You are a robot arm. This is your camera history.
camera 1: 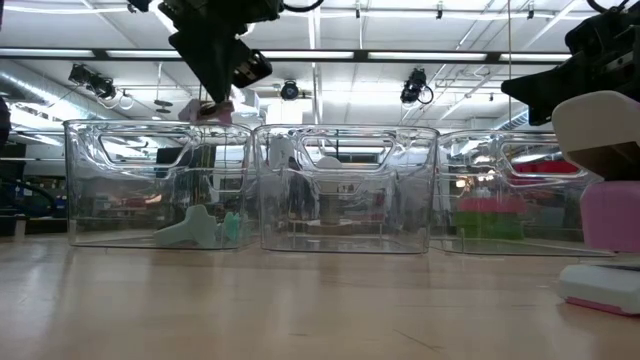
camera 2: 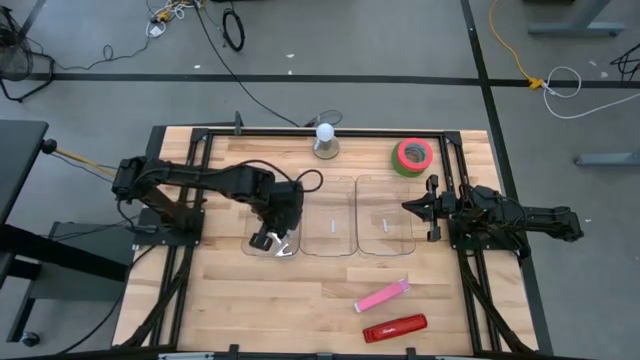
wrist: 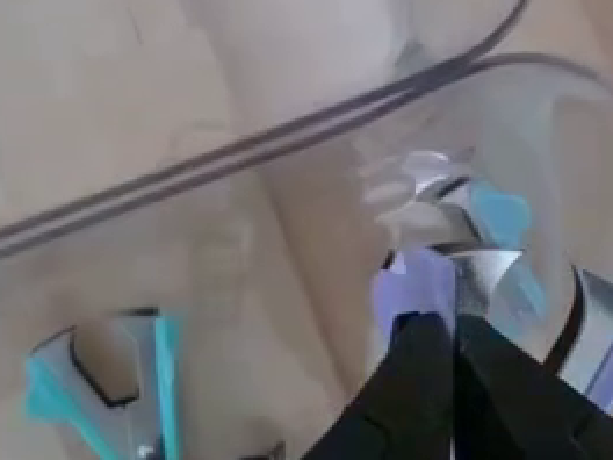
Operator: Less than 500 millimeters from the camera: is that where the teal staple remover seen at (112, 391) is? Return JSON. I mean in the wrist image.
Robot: {"estimate": true}
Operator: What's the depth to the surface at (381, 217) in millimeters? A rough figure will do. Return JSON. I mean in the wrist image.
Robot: {"estimate_mm": 255}
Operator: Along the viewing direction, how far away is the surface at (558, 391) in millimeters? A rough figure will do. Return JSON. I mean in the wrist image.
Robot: {"estimate_mm": 76}
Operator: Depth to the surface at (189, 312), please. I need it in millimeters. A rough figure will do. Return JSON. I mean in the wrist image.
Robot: {"estimate_mm": 257}
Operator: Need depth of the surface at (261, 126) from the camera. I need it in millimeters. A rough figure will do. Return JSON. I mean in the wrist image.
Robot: {"estimate_mm": 254}
